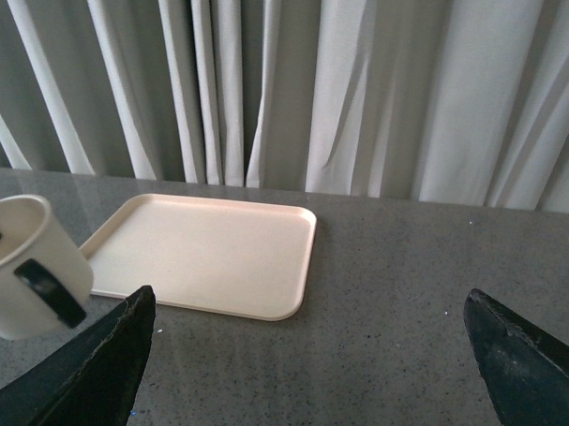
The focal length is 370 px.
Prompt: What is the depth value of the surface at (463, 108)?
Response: 51 centimeters

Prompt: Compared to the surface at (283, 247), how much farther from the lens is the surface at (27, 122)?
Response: 18 centimeters

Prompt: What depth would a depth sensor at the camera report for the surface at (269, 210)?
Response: 58 centimeters

